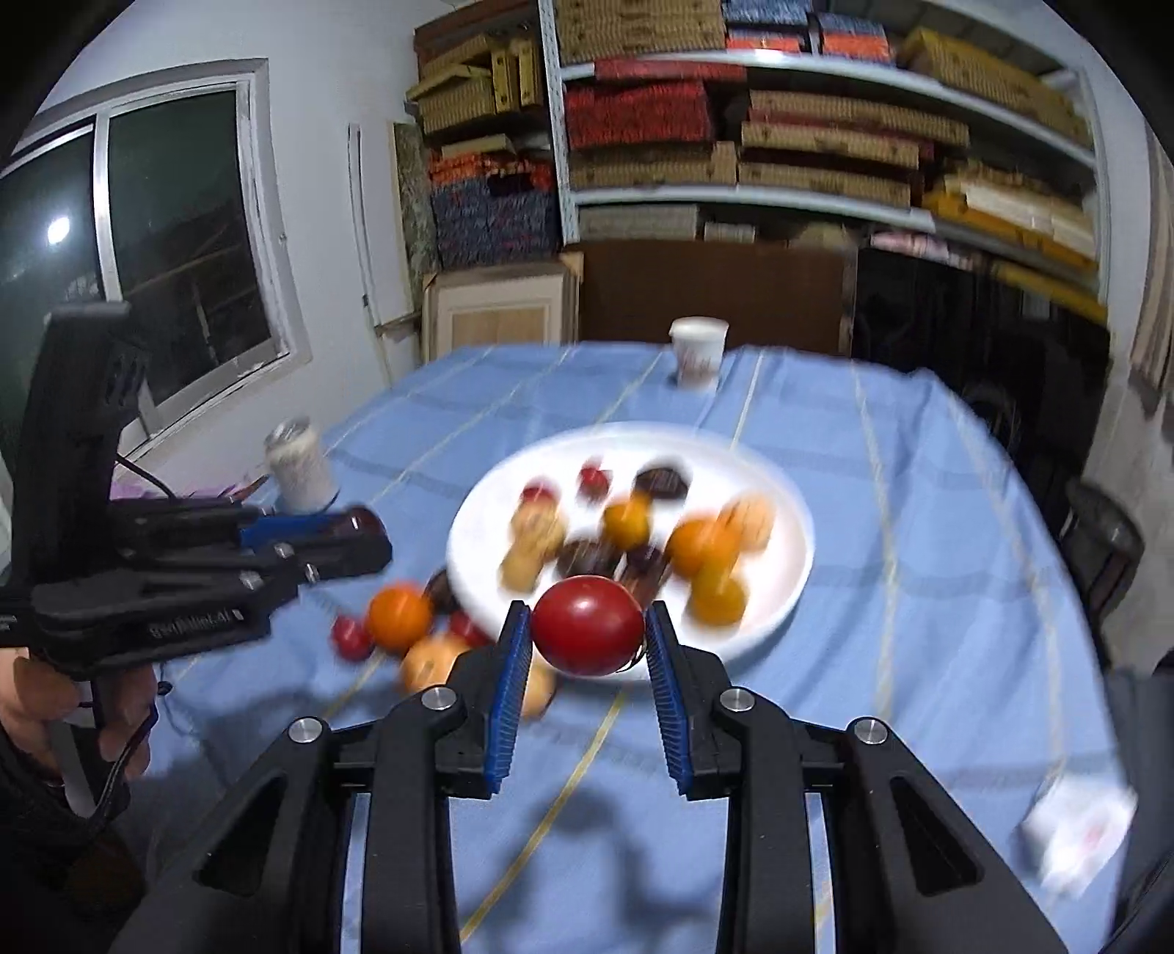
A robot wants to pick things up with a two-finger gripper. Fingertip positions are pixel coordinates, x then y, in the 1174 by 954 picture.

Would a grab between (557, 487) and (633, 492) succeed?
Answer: Yes

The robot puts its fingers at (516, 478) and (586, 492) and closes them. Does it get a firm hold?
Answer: No

